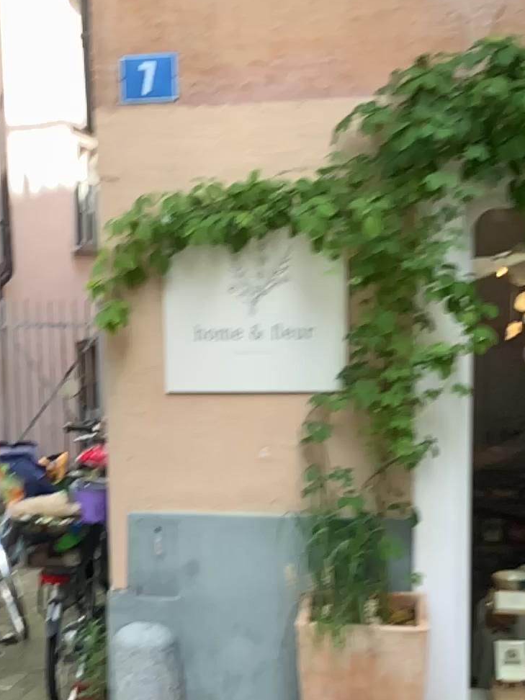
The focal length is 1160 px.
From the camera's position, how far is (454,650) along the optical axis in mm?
4184

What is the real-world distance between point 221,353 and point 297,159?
28.4 inches

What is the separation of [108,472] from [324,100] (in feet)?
5.03

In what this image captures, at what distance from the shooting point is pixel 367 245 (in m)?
3.98

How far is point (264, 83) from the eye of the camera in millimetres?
4055

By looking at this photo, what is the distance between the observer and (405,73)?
12.8 feet

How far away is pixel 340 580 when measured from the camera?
3.71m

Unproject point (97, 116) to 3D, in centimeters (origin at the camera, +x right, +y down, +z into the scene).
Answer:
(-59, -83, 414)

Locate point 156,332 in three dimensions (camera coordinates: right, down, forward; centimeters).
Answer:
(-38, -6, 414)

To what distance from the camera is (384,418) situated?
4.00 metres

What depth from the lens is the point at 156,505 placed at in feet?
13.8

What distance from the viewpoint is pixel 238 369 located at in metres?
4.12

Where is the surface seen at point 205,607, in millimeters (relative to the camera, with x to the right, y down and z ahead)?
(-207, 947, 4193)

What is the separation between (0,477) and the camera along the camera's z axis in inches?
178
